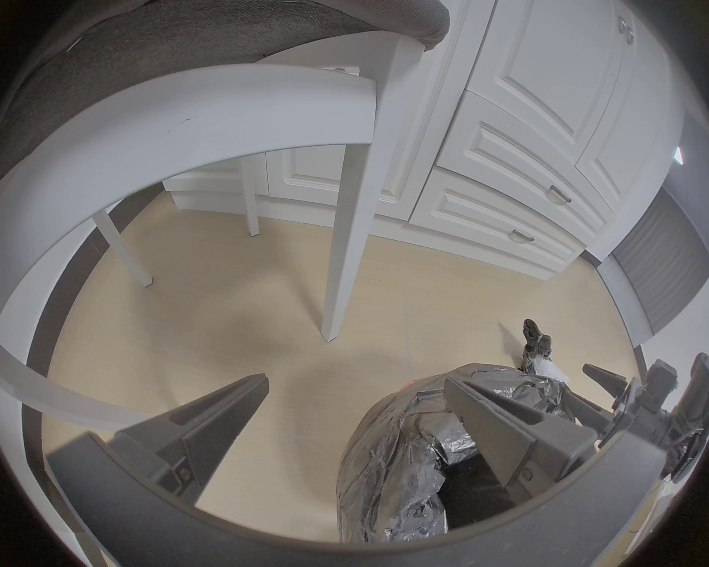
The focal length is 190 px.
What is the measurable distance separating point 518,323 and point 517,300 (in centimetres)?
10.7

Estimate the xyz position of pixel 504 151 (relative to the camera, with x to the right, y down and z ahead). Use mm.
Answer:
(351, -309, 326)

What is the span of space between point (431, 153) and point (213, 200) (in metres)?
0.641

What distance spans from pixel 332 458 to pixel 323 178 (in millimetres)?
594

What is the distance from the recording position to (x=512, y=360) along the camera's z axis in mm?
424

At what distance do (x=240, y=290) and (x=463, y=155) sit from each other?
60.0 centimetres

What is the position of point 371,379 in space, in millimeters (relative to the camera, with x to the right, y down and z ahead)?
(33, 184, 350)

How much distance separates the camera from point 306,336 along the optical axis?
377 mm

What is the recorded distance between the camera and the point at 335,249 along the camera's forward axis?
194 mm

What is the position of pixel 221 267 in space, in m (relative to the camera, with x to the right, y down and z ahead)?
(-0.335, -0.040, 0.431)

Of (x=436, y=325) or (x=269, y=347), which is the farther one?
(x=436, y=325)

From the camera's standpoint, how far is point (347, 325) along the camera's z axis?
16.13 inches

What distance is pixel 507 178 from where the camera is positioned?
376 mm

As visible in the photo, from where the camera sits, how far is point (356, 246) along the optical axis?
0.601 ft

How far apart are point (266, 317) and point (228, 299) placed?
10.5 centimetres

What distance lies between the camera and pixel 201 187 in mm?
456

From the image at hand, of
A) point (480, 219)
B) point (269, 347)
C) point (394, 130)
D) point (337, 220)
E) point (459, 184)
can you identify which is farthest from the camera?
point (480, 219)

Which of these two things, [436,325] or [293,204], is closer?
[436,325]

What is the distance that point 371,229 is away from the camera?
0.589 metres

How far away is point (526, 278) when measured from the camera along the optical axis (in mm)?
666

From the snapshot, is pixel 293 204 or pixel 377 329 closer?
pixel 377 329

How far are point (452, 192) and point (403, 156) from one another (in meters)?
0.161

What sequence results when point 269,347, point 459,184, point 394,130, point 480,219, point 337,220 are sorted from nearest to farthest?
point 394,130
point 337,220
point 269,347
point 459,184
point 480,219
